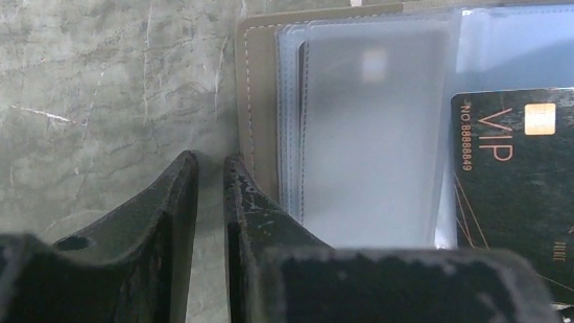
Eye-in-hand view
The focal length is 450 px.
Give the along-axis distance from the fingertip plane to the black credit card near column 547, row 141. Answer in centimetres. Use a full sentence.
Projected onto the approach axis, the distance from the fingertips to the black credit card near column 547, row 141 comes to 0.5 centimetres.
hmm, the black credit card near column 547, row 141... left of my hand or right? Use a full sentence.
The lateral correction needed for the black credit card near column 547, row 141 is to the right.
